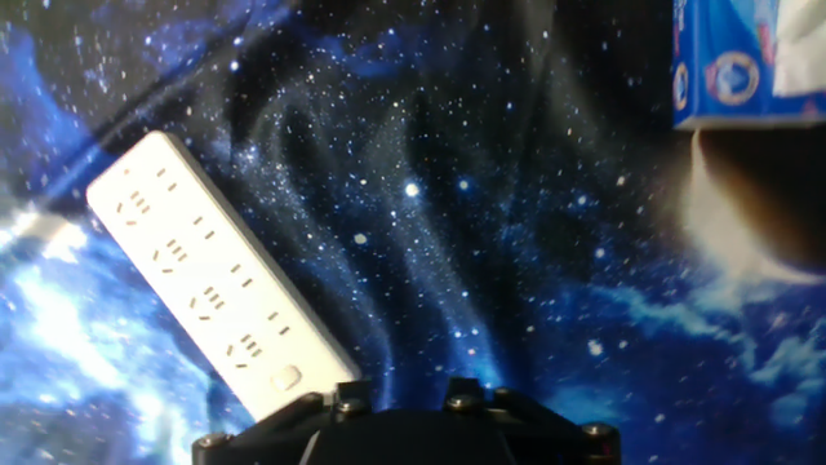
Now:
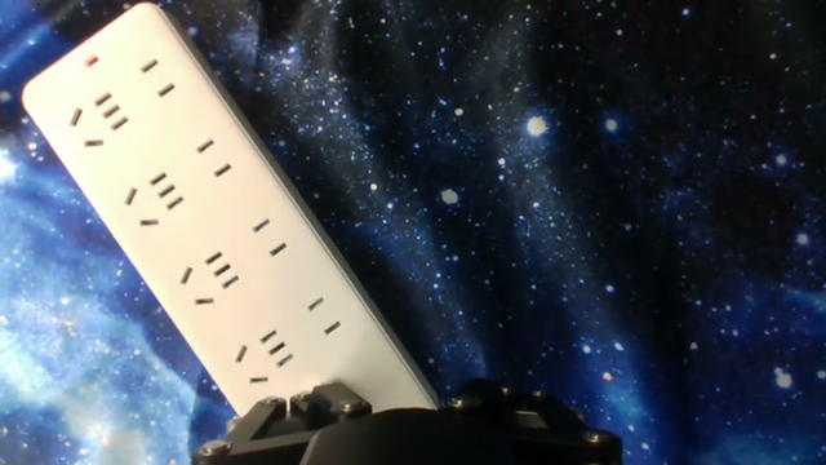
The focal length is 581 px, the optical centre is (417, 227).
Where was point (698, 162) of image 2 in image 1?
[524, 205]
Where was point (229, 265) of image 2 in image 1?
[217, 294]
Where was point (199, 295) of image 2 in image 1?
[201, 314]
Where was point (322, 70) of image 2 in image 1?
[271, 161]
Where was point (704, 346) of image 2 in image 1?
[537, 329]
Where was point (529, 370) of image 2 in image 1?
[420, 350]
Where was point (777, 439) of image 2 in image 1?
[594, 391]
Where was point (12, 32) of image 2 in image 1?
[77, 152]
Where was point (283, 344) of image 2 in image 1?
[254, 342]
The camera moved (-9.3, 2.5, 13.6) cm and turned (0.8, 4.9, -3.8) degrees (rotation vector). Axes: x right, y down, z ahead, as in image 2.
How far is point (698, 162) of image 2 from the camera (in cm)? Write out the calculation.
Match in image 1: (524, 205)
Lens distortion: small
Without the rotation = (524, 205) rotated by (-0.8, -4.9, 3.8) degrees = (474, 219)
Shift in x = 474 − 698 = -224 px
Pixels from centre = 474 − 417 = 57 px
Depth = (focal length × move right − pixels from centre × move ahead) / shift = (581 × (-9.3) − 57 × 13.6) / (-224) = (-5403.3 − 775.2) / (-224) = -6178.5 / (-224) = 27.6 cm
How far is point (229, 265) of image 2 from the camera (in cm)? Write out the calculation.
Match in image 1: (217, 294)
Lens distortion: small
Without the rotation = (217, 294) rotated by (-0.8, -4.9, 3.8) degrees = (155, 289)
Shift in x = 155 − 229 = -74 px
Pixels from centre = 155 − 417 = -262 px
Depth = (focal length × move right − pixels from centre × move ahead) / shift = (581 × (-9.3) − (-262) × 13.6) / (-74) = (-5403.3 − (-3563.2)) / (-74) = -1840.1 / (-74) = 24.9 cm
